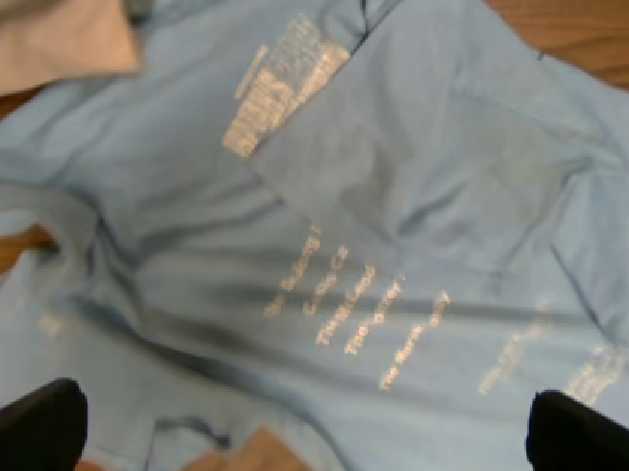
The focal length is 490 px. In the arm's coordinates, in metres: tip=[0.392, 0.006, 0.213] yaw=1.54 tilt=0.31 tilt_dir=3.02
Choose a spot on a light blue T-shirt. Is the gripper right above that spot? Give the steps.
Light blue T-shirt: pixel (393, 232)
Where the gripper would land: (299, 239)
Offset right in the image ~ 0.060 m
Offset up in the image ~ 0.006 m
Image right, in the arm's axes = (cos(yaw), sin(yaw)) = (cos(1.54), sin(1.54)) = (0.031, 1.000)
Image up, in the arm's axes = (-sin(yaw), cos(yaw)) = (-1.000, 0.031)
Move = offset right * image right + offset up * image up = 0.060 * (0.031, 1.000) + 0.006 * (-1.000, 0.031) = (-0.004, 0.060) m
New position = tip + move = (0.392, 0.006) + (-0.004, 0.060) = (0.388, 0.066) m
Distance to move = sqrt((-0.004)**2 + 0.060**2) = 0.060 m
Lined up (within 0.02 m)? 0.060 >= 0.02, so no
